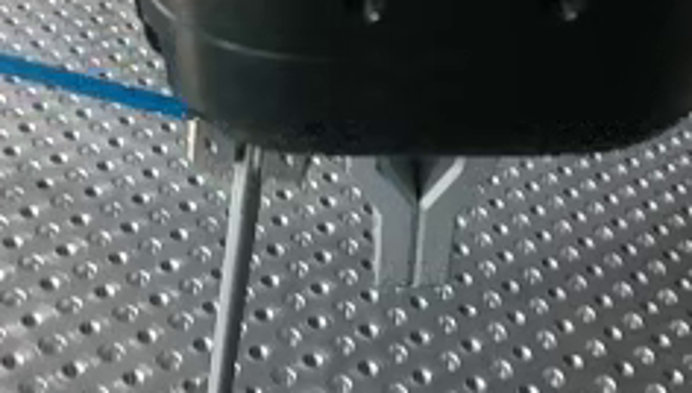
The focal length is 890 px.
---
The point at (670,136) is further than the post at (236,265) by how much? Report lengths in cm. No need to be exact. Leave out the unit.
26
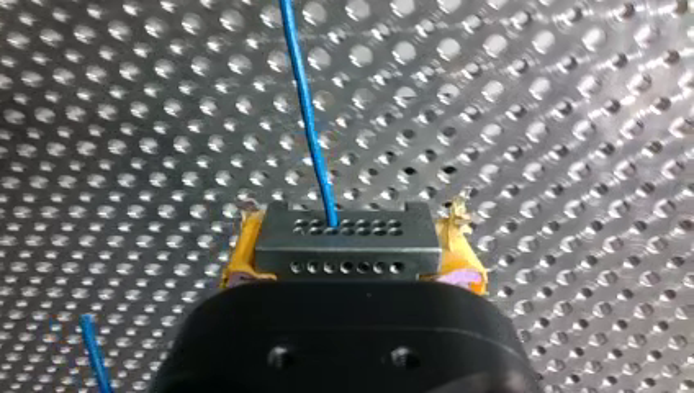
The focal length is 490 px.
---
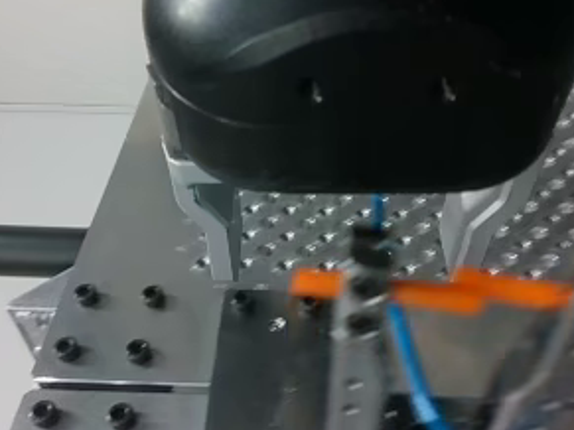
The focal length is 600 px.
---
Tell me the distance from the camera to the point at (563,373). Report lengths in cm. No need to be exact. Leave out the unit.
25
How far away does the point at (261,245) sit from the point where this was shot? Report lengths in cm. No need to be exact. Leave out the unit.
30
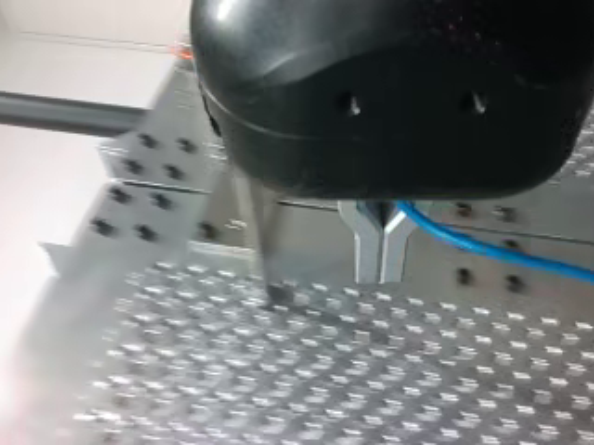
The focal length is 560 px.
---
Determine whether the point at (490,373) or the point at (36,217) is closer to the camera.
point at (490,373)
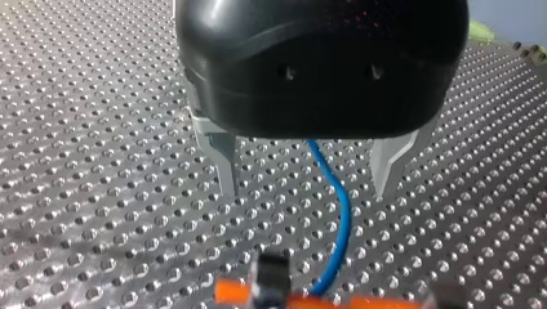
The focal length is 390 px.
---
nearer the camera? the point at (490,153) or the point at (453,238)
point at (453,238)
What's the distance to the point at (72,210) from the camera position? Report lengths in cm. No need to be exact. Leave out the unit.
27
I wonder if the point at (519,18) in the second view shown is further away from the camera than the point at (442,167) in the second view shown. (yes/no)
no
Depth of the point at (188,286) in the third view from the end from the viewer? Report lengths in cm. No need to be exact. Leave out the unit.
28
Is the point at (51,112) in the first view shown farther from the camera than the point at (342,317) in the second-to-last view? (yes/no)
yes
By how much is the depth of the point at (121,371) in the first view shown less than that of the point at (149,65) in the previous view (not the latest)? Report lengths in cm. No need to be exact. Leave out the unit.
141
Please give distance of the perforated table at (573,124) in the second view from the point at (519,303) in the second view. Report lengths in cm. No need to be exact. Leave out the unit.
10
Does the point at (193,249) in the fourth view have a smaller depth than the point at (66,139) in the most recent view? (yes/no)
no
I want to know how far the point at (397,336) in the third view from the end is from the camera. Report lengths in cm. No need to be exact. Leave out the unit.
26
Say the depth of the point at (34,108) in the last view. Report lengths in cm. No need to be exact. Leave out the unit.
34
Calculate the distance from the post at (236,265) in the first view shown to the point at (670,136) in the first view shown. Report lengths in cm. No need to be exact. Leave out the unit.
34
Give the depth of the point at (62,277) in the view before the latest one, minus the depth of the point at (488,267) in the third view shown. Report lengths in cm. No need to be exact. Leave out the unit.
7
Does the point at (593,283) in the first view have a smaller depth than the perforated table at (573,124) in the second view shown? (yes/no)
no
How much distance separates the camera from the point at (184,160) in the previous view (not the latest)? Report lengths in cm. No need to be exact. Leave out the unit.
43
